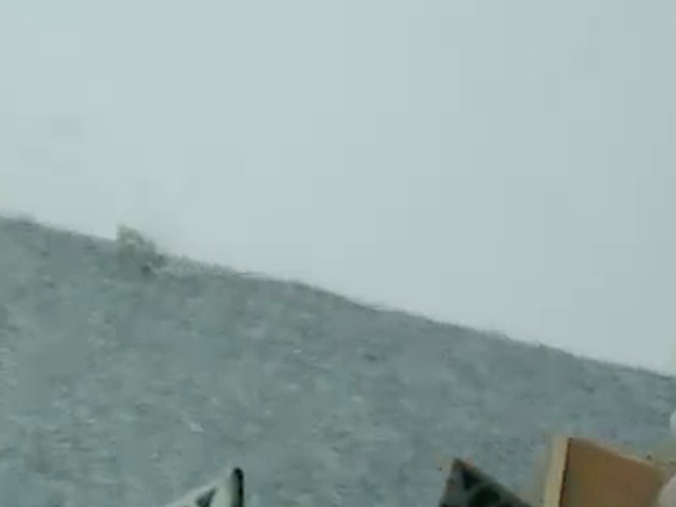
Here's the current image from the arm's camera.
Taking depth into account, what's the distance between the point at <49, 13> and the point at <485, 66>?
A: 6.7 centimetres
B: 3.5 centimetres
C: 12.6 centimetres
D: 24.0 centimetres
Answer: D
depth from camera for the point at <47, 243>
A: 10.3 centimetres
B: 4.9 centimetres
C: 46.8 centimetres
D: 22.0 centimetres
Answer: C
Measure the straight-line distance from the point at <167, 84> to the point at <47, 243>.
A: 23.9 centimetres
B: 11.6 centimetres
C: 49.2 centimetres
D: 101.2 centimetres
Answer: B
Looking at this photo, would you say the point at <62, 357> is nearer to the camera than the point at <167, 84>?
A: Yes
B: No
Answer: A
